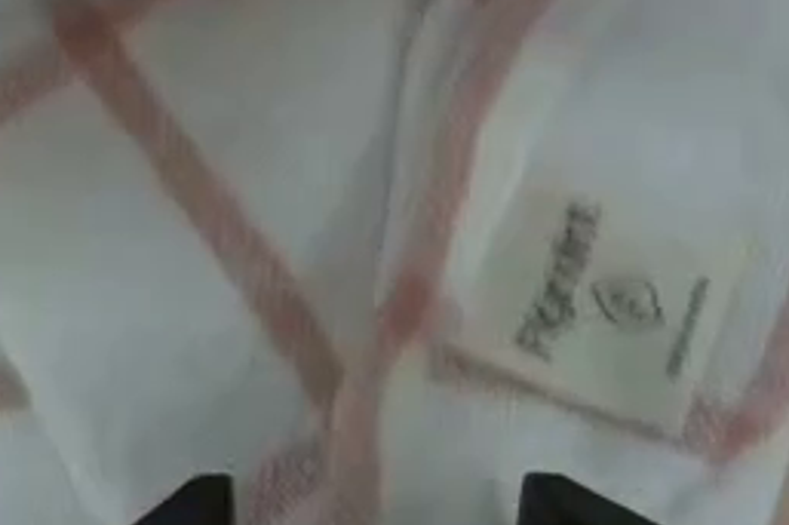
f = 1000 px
need width of the small tag near <600, 293>
Give it in m.
=> 0.030
Checking: how far is the cloth near <115, 69> from my camera right now, in m?
=> 0.121
